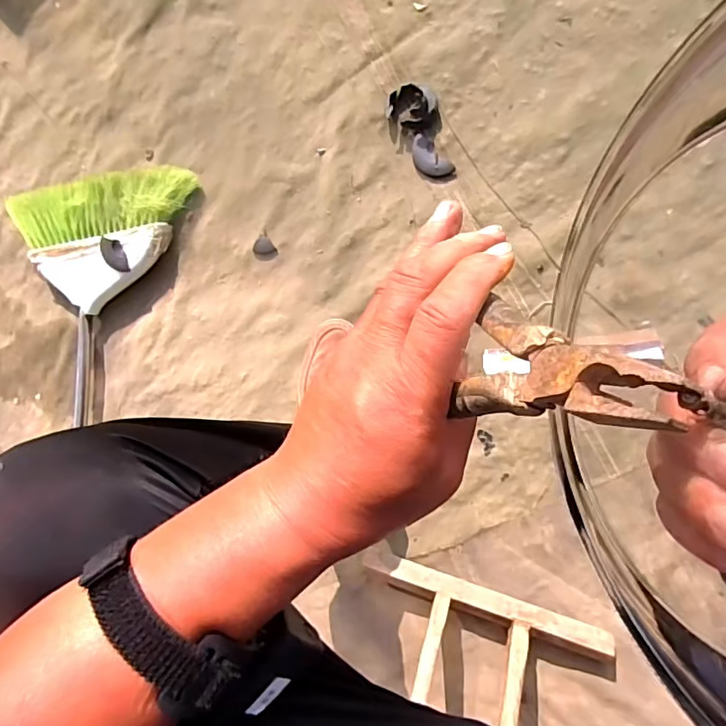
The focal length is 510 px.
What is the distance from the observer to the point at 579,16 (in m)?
0.601

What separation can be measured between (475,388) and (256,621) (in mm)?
140

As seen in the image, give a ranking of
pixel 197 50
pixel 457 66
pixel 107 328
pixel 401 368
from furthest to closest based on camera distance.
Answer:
pixel 107 328, pixel 197 50, pixel 457 66, pixel 401 368

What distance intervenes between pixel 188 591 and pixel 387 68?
654 mm

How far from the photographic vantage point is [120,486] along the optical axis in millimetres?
307

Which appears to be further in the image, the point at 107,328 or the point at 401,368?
the point at 107,328

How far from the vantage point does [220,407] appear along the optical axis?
761 millimetres

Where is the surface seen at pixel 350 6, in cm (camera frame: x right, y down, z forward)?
(-1.6, -46.1, 66.2)

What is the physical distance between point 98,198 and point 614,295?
2.302 feet

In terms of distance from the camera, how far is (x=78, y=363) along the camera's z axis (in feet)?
2.558

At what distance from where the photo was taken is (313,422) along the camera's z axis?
234 millimetres

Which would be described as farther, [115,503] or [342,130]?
[342,130]

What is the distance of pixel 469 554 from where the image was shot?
69.0 centimetres

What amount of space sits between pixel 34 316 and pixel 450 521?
0.715m

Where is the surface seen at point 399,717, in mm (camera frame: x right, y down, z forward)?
(25, 238, 343)

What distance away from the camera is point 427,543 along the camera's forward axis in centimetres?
70.0

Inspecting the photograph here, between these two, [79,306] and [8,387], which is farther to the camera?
[8,387]

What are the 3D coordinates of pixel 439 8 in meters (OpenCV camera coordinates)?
(0.095, -0.445, 0.642)

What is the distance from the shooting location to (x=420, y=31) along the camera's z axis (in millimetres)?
646

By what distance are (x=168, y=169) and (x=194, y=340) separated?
246 millimetres

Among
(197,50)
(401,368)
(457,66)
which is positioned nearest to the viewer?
(401,368)

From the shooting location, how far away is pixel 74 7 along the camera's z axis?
741 millimetres

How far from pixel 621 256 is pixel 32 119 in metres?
0.858
